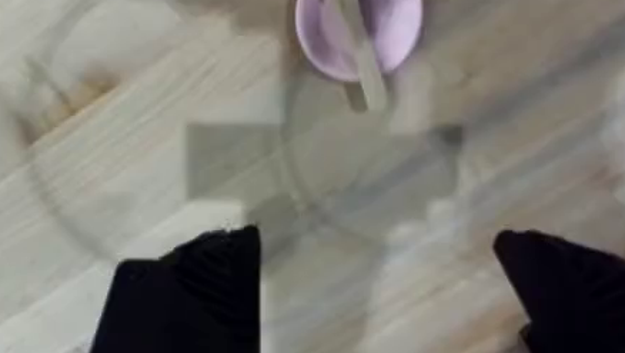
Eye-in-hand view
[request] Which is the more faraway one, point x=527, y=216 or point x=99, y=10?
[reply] point x=527, y=216
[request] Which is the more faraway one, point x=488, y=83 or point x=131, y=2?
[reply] point x=488, y=83
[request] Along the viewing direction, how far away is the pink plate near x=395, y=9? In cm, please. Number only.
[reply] 33.8
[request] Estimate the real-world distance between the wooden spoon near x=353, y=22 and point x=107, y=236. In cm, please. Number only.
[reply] 21.7
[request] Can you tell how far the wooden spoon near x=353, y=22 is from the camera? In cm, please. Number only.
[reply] 33.5
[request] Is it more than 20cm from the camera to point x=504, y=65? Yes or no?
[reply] yes
